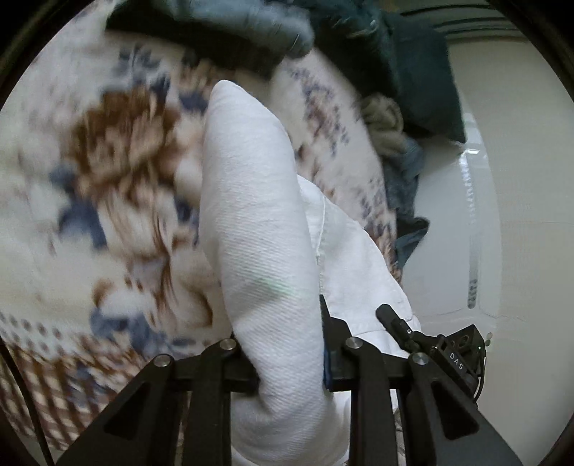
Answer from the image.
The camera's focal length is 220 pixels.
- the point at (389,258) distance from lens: 0.742m
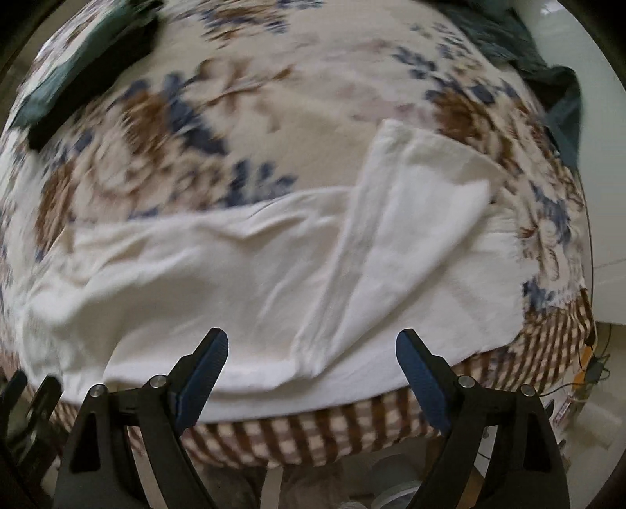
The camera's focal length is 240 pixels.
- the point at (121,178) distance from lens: 0.161m
